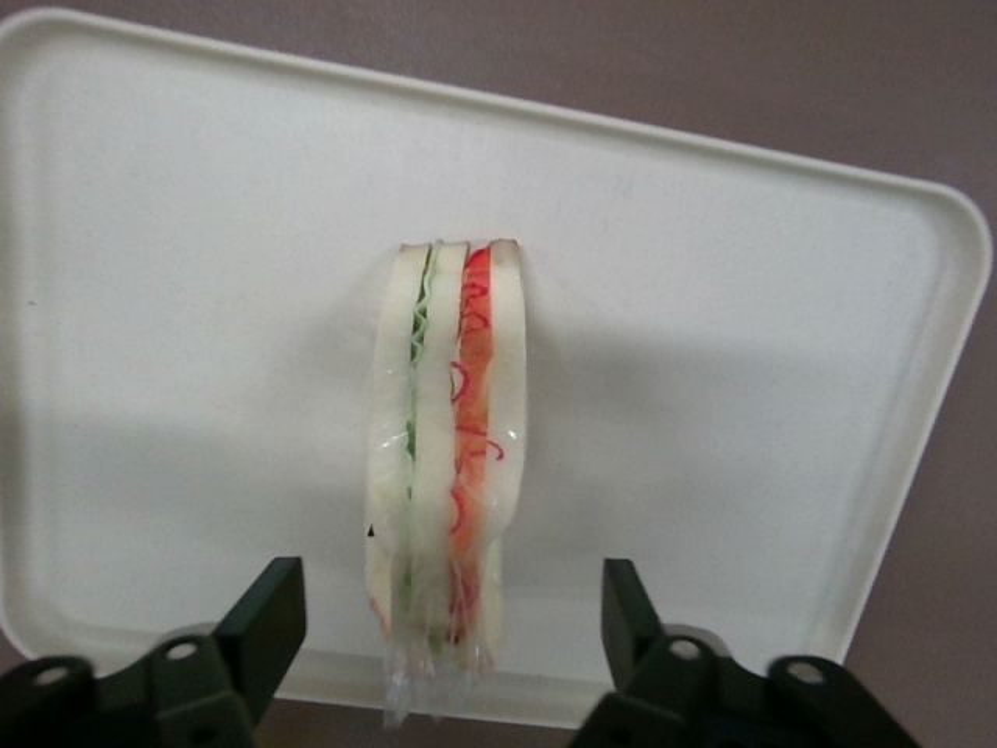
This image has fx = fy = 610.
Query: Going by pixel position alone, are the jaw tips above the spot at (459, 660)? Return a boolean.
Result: True
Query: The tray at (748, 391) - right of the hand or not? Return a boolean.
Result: True
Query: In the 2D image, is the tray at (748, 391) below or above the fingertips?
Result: Above
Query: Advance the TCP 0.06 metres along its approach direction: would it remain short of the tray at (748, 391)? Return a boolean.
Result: True
